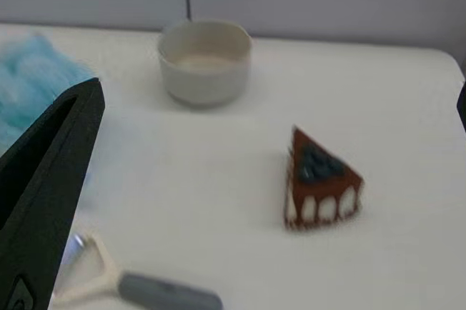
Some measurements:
Would the beige bowl seen at x=205, y=46 make it through a 50 mm-wide passage? (yes/no)
Answer: No
